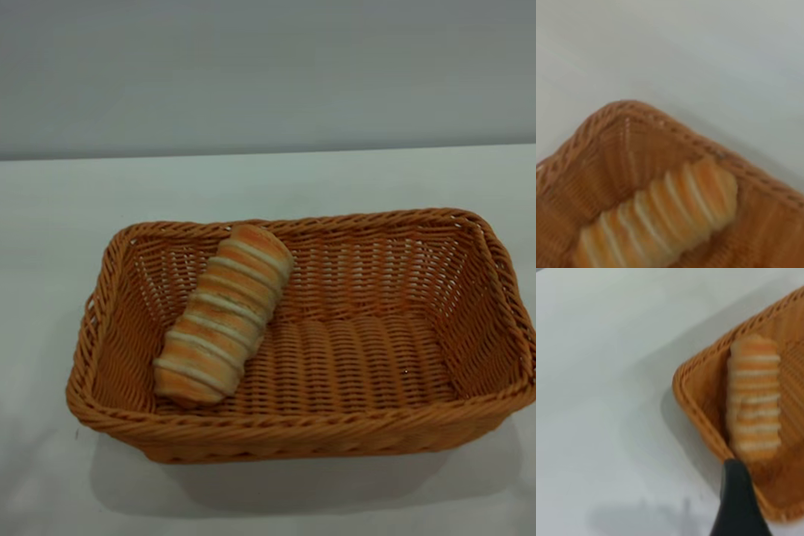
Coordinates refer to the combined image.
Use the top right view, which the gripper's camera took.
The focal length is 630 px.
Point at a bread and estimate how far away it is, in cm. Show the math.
Position in the image: (652, 226)
Endpoints: (635, 192), (678, 259)
Apparent size = sqrt((678 - 635)**2 + (259 - 192)**2) = 80 px
Real size ~ 6.3 cm
Depth = focal length * real size / apparent size = 630 * 6.3 / 80 = 49.6 cm
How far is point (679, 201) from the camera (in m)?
0.480
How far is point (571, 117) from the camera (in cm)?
62.4
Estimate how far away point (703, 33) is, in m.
0.672
